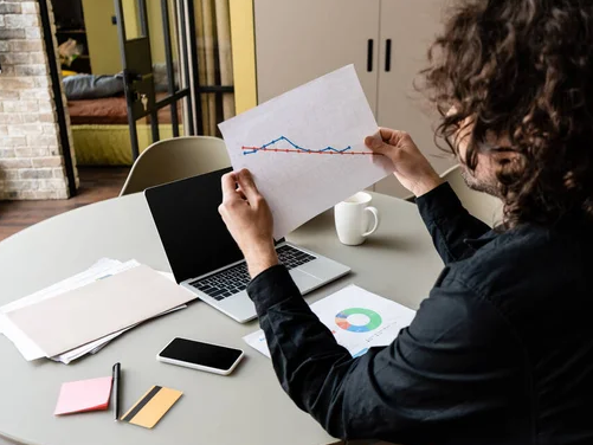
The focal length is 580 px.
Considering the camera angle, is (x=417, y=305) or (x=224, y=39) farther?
(x=224, y=39)

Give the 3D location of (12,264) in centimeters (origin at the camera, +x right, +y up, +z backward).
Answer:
(-64, -10, -132)

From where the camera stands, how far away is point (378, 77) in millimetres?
3065

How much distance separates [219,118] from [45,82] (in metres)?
1.08

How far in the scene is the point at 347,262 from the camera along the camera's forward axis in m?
1.29

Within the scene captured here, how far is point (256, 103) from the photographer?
327 centimetres

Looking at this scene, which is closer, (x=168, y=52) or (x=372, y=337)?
(x=372, y=337)

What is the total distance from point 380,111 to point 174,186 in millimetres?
2145

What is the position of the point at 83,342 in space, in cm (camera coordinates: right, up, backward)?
(-37, -21, -101)

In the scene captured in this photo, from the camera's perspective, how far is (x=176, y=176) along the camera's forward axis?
2.16m

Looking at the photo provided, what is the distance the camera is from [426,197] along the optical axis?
1.19m

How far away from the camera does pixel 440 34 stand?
0.77 meters

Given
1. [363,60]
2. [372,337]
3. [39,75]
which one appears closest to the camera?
[372,337]

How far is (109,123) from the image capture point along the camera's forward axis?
15.1 ft

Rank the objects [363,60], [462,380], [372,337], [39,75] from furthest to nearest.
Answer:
[39,75] → [363,60] → [372,337] → [462,380]

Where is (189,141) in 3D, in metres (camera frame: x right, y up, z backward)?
(-0.40, 0.31, -2.19)

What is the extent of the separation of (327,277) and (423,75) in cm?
50

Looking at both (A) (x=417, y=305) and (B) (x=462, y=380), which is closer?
(B) (x=462, y=380)

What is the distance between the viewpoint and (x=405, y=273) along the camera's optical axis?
122 centimetres

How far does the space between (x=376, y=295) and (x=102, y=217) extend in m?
0.82

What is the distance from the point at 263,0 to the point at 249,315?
2317 millimetres

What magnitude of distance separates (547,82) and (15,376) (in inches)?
35.1

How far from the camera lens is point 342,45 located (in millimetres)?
3014
